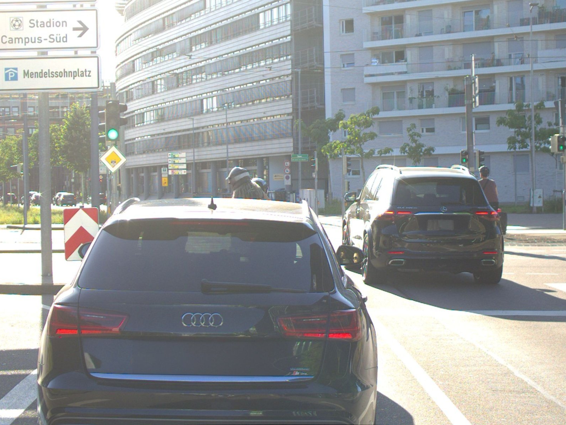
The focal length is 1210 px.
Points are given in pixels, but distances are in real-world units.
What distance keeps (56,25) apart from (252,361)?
1347 centimetres

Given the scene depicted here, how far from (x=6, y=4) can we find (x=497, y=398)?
12043 mm

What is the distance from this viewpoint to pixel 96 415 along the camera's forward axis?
590cm

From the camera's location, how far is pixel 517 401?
28.9ft

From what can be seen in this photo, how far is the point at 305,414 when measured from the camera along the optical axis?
5.83 m

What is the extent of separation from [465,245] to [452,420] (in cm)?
893

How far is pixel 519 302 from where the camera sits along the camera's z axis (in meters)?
15.7

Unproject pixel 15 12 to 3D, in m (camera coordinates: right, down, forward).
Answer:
(-4.08, -3.02, 18.45)

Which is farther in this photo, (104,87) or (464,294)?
(104,87)

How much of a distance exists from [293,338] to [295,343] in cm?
4

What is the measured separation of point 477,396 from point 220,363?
3.57 metres

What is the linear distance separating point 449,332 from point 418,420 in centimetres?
487

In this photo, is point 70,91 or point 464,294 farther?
point 70,91

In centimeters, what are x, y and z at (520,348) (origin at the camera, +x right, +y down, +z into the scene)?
(222, 127, 1136)

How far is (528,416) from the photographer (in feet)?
27.1

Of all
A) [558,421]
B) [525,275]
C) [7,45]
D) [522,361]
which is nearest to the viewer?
[558,421]

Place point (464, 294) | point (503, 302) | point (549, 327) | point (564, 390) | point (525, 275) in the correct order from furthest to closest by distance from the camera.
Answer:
point (525, 275) → point (464, 294) → point (503, 302) → point (549, 327) → point (564, 390)

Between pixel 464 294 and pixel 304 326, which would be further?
pixel 464 294

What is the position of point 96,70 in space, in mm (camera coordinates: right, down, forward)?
(-2842, -2149, 18480)

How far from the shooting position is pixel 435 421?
799 centimetres

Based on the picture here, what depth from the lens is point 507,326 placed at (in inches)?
520

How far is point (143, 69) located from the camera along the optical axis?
18.6 m

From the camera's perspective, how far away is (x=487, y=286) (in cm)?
1790
